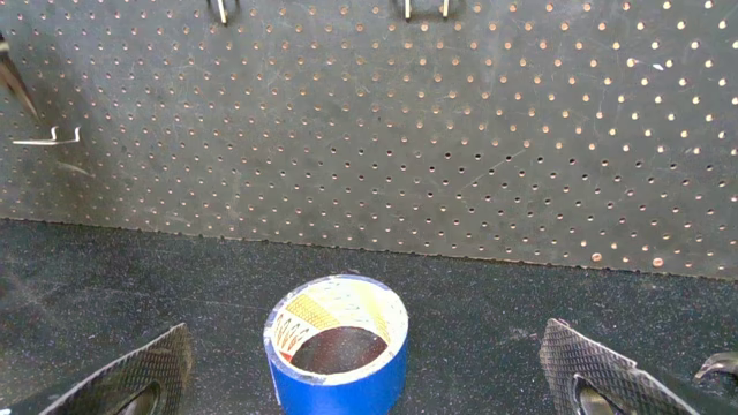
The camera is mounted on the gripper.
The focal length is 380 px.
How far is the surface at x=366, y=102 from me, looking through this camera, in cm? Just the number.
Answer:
32.3
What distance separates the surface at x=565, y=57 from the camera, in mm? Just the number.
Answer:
281
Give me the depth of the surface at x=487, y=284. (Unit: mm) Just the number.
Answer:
339
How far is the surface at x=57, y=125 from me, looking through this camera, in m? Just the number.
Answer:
0.389
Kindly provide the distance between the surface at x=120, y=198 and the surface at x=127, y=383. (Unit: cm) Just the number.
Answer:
41.4
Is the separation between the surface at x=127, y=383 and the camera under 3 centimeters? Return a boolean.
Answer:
false
